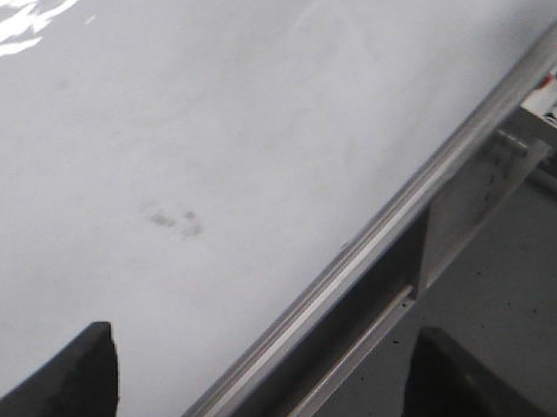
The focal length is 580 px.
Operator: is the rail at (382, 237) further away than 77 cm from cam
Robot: no
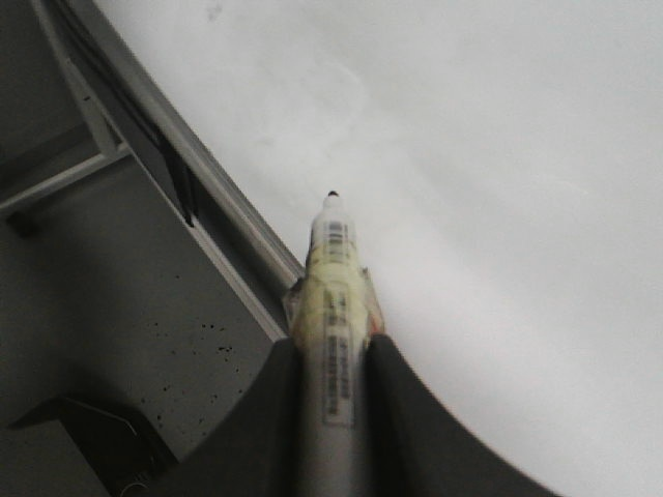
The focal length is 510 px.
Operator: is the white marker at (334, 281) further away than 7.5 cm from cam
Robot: yes
